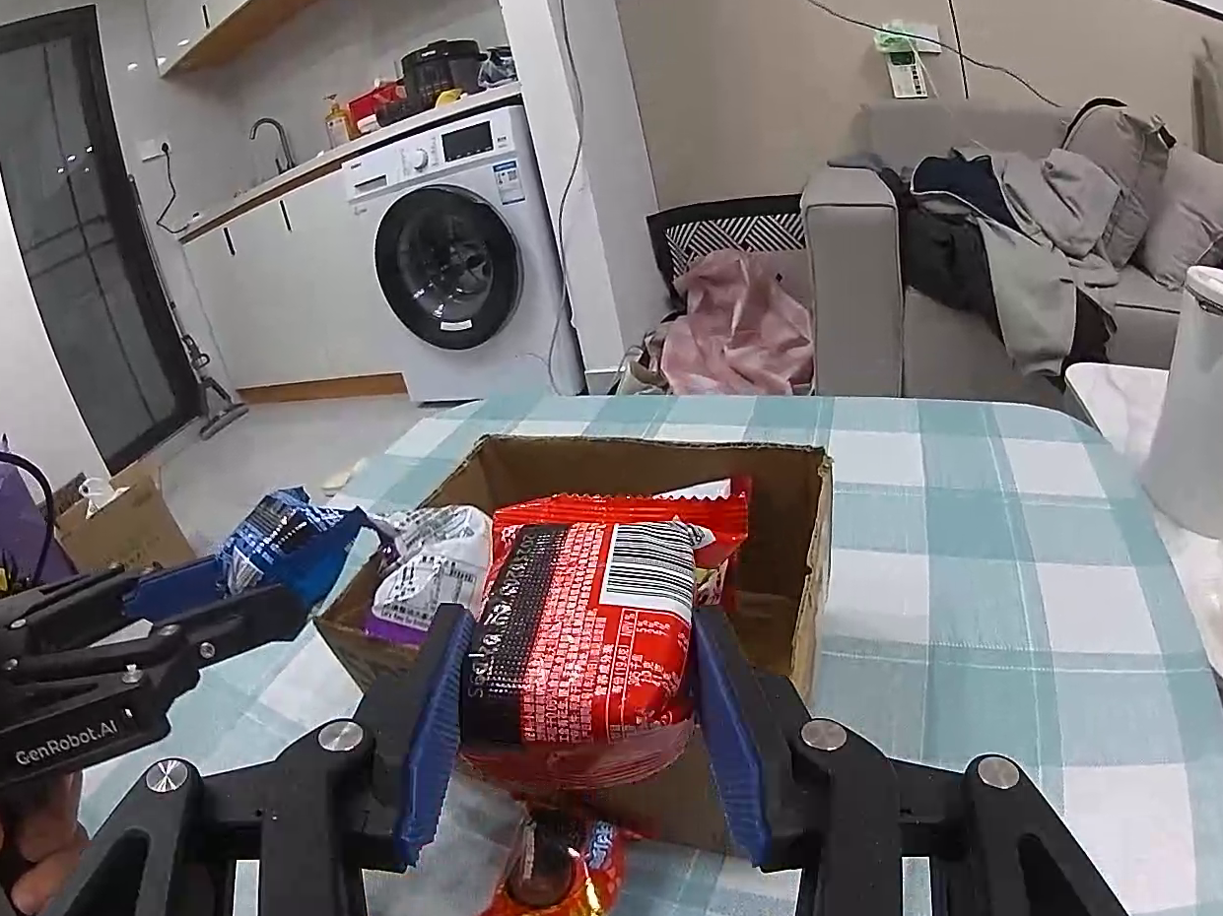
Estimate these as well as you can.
Q1. Robot gripper fingers open to 8 mm: is the barcode @ 646,563 narrow enough to fit between them?
A1. no

Q2. Suppose the barcode @ 646,563 doesn't move. Would the washing machine @ 454,208 have to travel farther from the camera or closer to the camera to reach it?
A2. closer

Q3. In the photo, is the barcode @ 646,563 further right or further left than the washing machine @ 454,208?
A3. right

Q4. To get to the washing machine @ 454,208, must the cardboard SF box @ 783,563 move right or left in the picture?
A4. left

Q5. Depth relative to the camera, the barcode @ 646,563 vs the cardboard SF box @ 783,563: closer or farther?
A5. closer

Q6. Say whether the barcode @ 646,563 appears up or down from the washing machine @ 454,208 in the image.
A6. down

